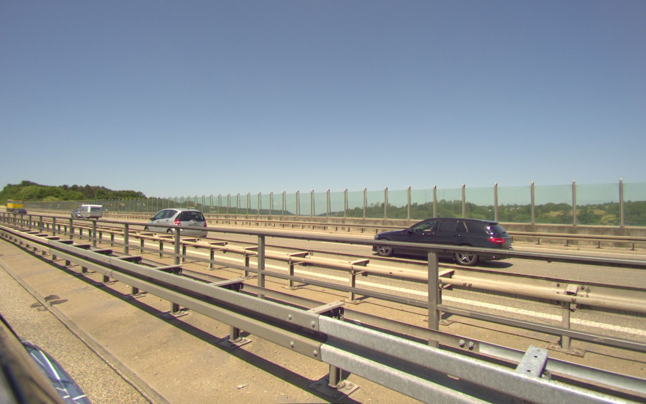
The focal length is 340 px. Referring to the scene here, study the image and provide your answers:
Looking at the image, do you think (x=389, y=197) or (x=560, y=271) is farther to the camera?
(x=389, y=197)

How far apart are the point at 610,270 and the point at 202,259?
10.7 meters

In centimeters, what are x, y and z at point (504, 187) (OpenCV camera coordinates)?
(1168, -80, 2107)

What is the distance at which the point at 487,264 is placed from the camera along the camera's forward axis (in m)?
9.74

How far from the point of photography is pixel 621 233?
810 centimetres

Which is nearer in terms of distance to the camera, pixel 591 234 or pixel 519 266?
pixel 591 234

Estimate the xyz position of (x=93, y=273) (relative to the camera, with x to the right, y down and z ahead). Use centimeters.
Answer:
(-459, 143, 684)

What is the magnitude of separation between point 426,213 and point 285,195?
1500cm

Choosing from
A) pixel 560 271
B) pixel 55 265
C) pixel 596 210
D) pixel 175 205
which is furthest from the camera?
pixel 175 205

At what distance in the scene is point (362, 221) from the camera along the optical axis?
2788 centimetres

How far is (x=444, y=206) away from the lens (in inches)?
928

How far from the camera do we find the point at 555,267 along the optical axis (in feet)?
28.4

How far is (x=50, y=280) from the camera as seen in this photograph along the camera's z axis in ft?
21.1

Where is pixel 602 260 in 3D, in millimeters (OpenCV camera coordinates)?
(6955, 1415, 8206)

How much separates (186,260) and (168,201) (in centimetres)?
4630

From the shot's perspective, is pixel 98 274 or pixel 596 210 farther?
pixel 596 210

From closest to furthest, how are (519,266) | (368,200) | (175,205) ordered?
(519,266)
(368,200)
(175,205)

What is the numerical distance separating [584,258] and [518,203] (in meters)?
13.9

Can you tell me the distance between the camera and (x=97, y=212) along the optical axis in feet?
160

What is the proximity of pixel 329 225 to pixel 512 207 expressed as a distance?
1362 centimetres

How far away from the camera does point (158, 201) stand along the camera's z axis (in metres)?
54.3

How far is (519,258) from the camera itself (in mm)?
9237

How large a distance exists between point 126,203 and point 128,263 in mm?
63578
